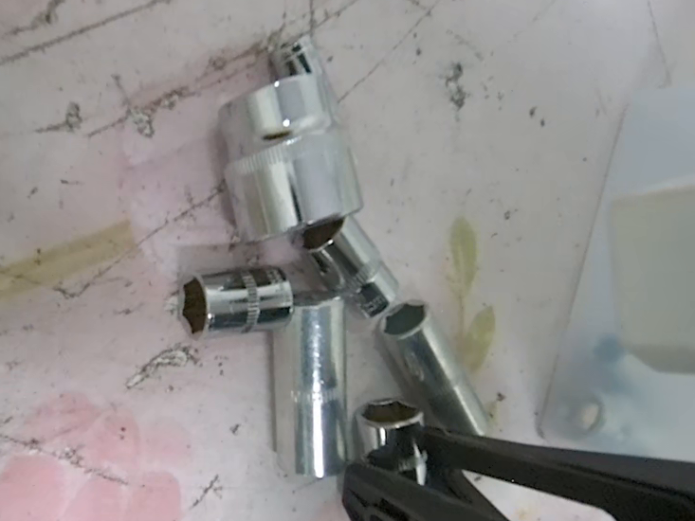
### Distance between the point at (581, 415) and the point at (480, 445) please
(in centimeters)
~7.7 cm

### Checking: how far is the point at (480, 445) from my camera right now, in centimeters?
~19.6 cm

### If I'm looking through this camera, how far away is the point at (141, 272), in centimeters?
~15.5 cm

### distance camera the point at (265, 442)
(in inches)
~7.2 in

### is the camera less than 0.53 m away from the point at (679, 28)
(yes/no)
yes

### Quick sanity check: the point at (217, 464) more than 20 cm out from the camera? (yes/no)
no

